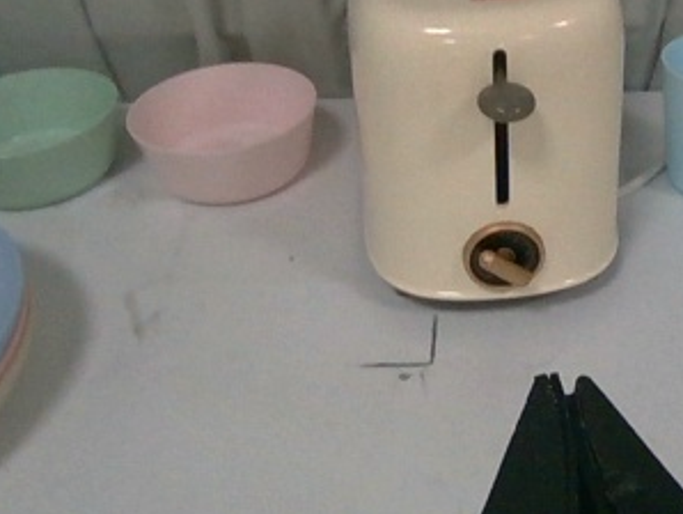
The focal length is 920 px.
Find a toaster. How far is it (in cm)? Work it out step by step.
Position in the image: (489, 81)
Edges: (354, 92), (619, 92)
Apparent span = 619 - 354 = 265 px
Actual span: about 12.3 cm
Distance from the camera = focal length * actual span / apparent span = 920 * 12.3 / 265 = 42.7 cm
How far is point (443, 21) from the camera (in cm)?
39.4
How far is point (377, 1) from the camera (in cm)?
41.2
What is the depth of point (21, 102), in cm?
61.4
